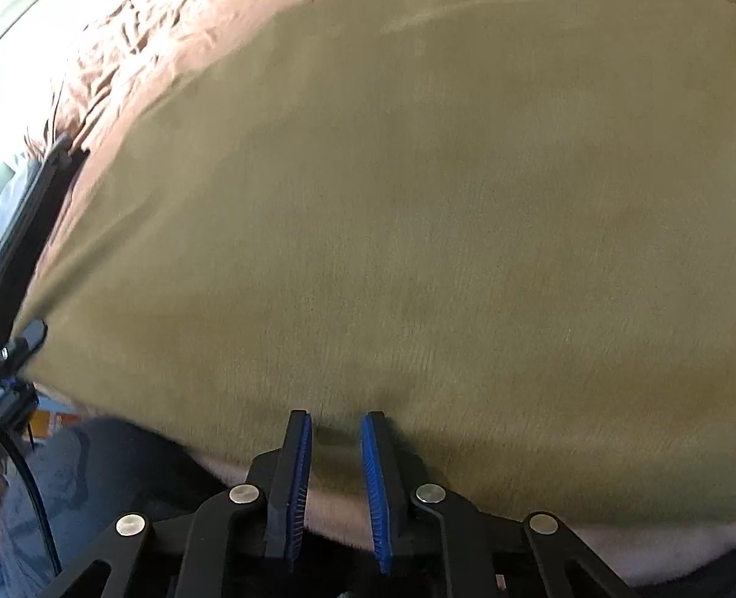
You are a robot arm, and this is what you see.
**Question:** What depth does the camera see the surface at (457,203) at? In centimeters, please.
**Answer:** 13.9 centimeters.

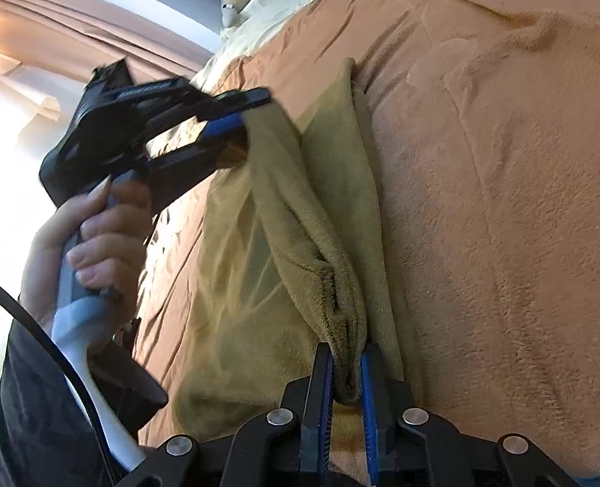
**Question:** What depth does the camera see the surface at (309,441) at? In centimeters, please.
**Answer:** 6.9 centimeters.

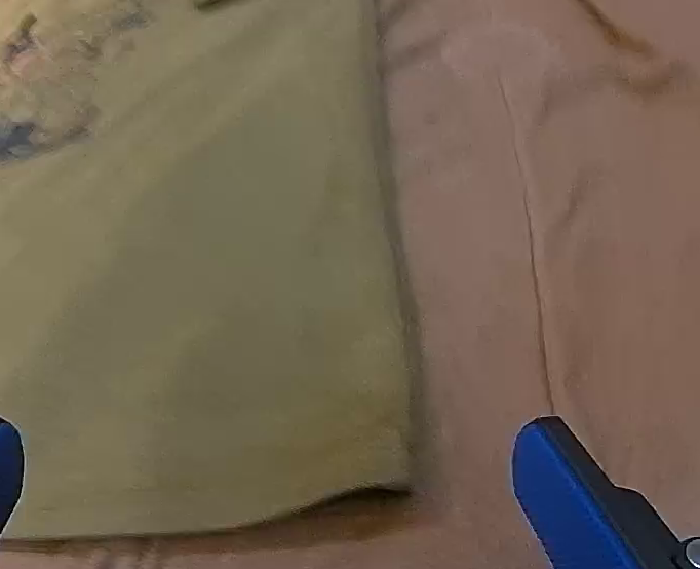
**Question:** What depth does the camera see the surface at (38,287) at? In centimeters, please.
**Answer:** 32.6 centimeters.

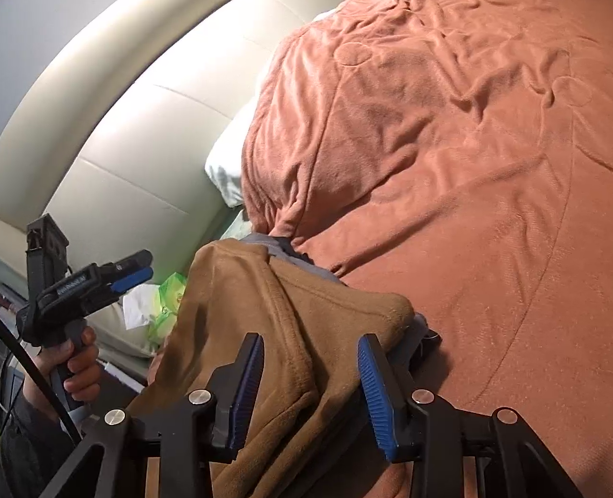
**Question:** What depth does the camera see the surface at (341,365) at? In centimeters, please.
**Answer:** 16.6 centimeters.

